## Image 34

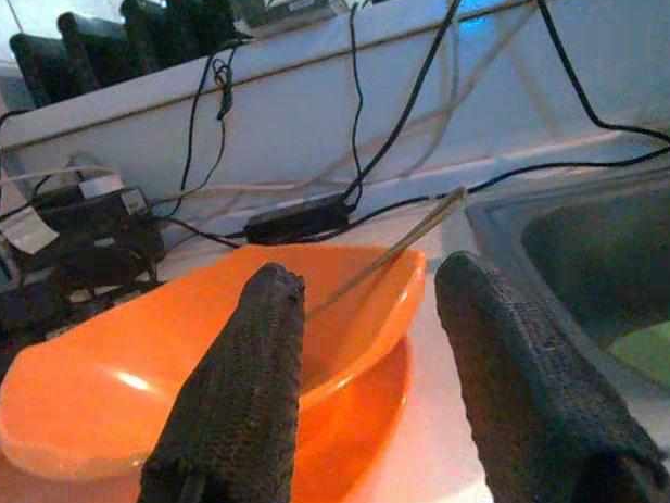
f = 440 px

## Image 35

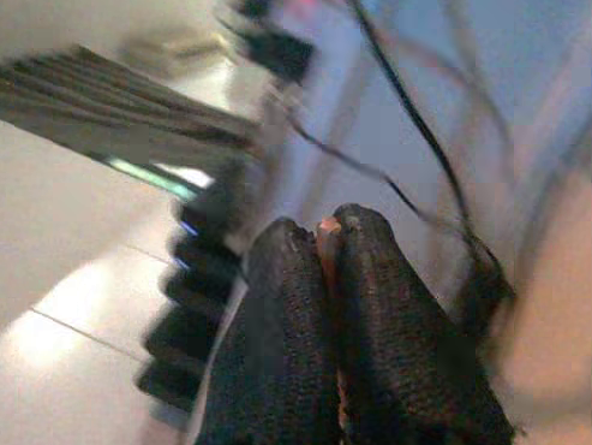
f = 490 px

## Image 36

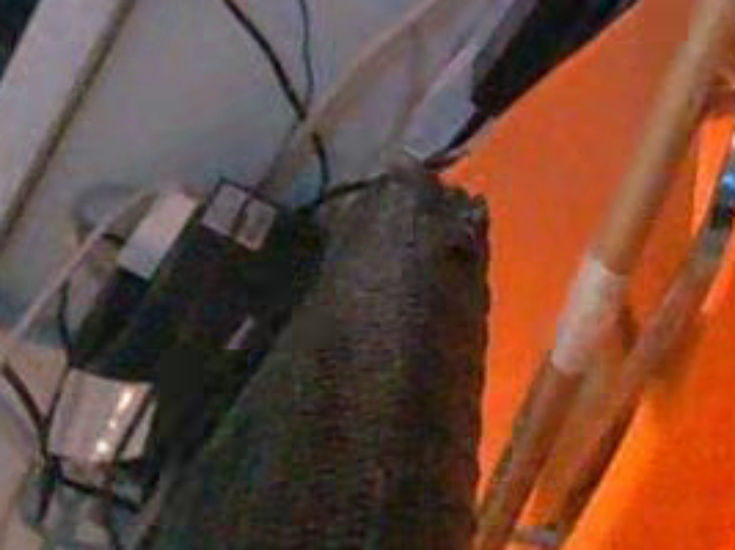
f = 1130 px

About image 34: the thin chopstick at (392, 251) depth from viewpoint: 0.230 metres.
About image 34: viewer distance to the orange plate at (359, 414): 0.199 metres.
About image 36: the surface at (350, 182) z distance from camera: 0.639 metres.
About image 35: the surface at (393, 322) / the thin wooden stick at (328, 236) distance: 0.027 metres.
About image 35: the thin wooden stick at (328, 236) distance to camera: 0.090 metres.
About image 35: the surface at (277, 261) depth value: 0.078 metres.
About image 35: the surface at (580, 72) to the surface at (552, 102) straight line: 0.029 metres.
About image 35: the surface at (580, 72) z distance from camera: 0.381 metres.
